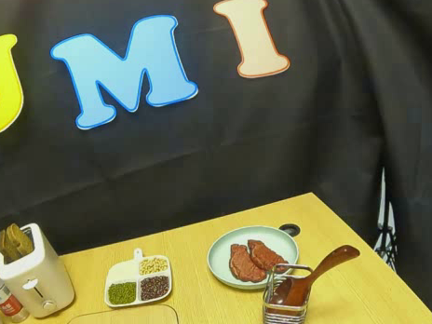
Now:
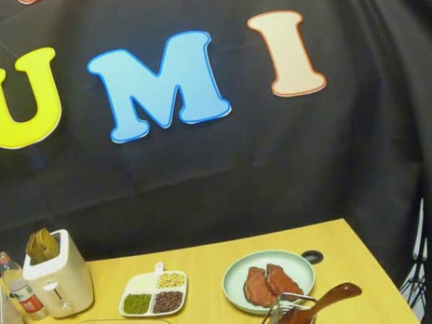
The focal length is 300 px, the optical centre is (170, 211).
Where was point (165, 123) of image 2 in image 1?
[132, 107]
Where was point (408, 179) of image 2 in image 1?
[370, 152]
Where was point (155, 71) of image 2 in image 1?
[122, 55]
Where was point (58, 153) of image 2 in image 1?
[21, 143]
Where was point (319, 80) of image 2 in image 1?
[283, 62]
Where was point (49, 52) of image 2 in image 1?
[11, 39]
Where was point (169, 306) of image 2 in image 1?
[157, 292]
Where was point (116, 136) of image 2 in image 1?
[82, 122]
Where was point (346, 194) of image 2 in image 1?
[313, 169]
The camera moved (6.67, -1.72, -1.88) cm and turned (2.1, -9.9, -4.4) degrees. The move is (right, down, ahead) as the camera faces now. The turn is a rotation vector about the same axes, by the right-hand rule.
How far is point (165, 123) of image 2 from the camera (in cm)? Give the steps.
Match in image 1: (132, 107)
Lens distortion: too large to triangulate
Depth by eye ≈ 79.5 cm
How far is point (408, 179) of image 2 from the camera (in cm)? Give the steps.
Match in image 1: (370, 152)
Lens distortion: too large to triangulate
Depth by eye ≈ 70.2 cm
